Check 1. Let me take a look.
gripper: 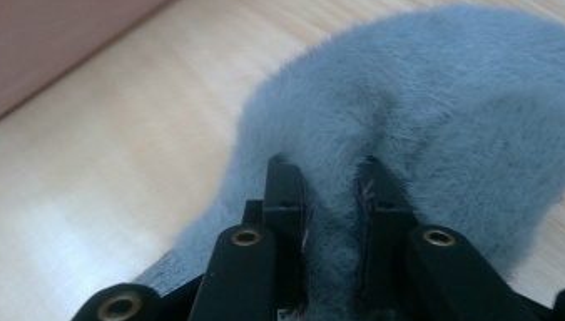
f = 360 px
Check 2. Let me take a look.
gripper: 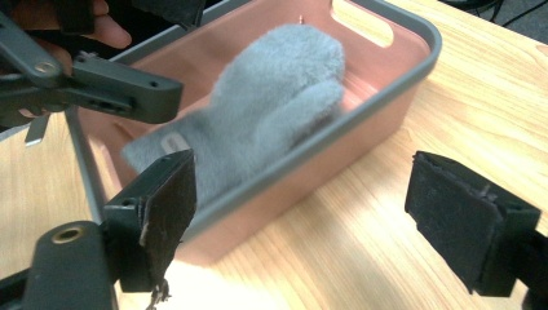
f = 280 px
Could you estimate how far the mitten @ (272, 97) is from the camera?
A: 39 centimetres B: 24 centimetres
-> B
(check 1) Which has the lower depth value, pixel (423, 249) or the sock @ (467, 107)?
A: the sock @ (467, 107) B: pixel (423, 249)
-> B
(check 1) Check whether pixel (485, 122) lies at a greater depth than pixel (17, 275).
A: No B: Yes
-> A
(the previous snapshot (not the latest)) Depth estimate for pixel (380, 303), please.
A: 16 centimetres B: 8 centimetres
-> B
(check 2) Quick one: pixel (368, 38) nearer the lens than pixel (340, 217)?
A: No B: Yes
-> A
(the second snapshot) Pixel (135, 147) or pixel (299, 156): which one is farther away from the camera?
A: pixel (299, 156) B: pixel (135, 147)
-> B
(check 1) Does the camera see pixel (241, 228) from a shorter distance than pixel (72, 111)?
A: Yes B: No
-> A
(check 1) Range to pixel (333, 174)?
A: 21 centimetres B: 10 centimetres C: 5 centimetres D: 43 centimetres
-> B
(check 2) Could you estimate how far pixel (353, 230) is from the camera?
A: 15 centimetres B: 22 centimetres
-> B
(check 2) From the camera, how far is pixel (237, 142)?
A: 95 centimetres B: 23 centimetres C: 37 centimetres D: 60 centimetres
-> B
